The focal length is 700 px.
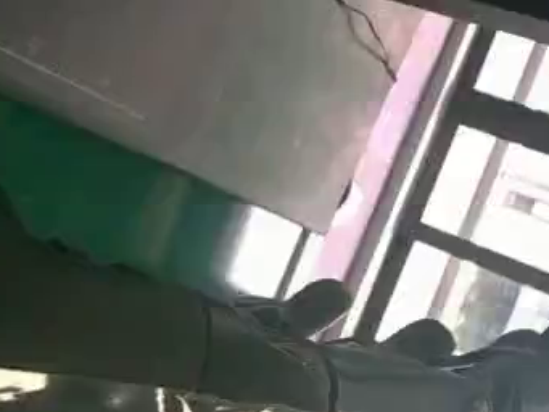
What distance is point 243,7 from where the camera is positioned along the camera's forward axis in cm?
45.9

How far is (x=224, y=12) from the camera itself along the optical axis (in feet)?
1.458

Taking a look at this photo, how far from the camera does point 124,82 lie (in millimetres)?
399

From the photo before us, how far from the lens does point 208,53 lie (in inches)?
17.65

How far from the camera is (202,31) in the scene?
1.428 feet

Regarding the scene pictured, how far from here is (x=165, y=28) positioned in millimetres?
406

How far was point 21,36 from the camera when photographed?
33.4 centimetres
